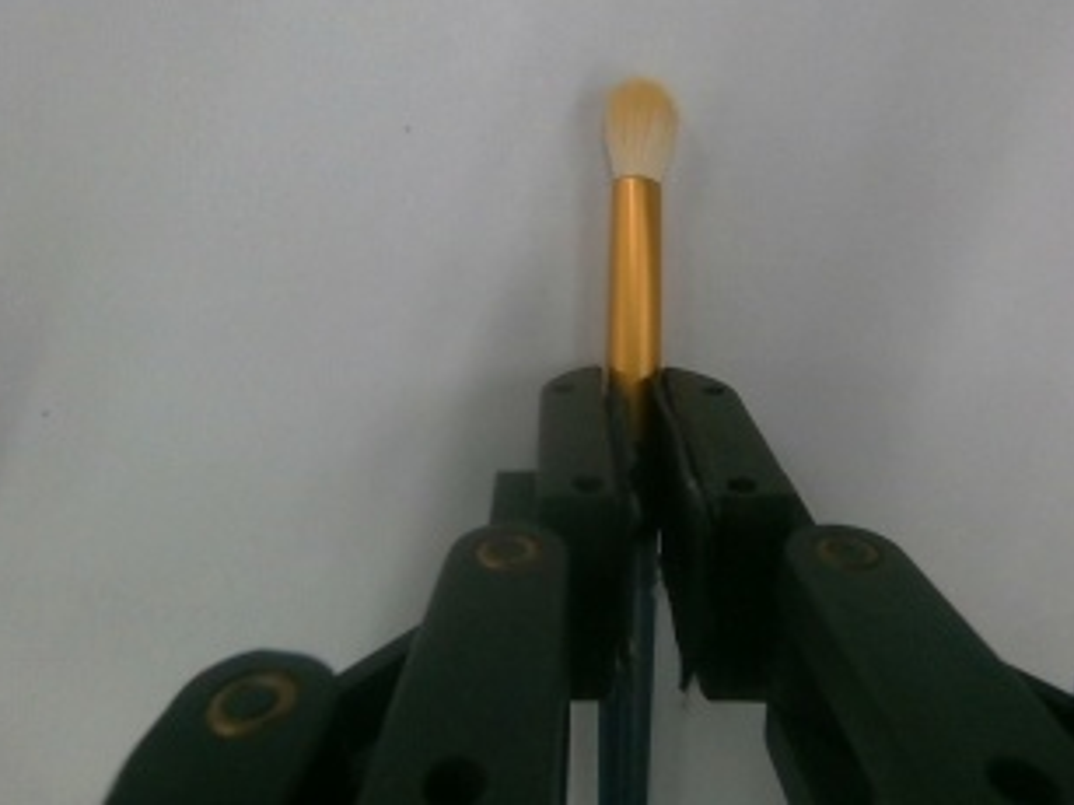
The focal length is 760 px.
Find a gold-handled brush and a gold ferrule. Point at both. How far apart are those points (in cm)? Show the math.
Gold-handled brush: pixel (641, 110), depth: about 10.2 cm
Gold ferrule: pixel (634, 190), depth: about 9.8 cm
Difference in the image plane: about 1.2 cm
Depth difference = 10.2 - 9.8 = 0.4 cm
Distance = sqrt(difference in the image plane^2 + depth difference^2) = sqrt(1.2^2 + 0.4^2) = 1.3 cm
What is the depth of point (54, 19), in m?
0.098
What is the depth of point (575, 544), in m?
0.072
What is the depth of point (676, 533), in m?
0.080
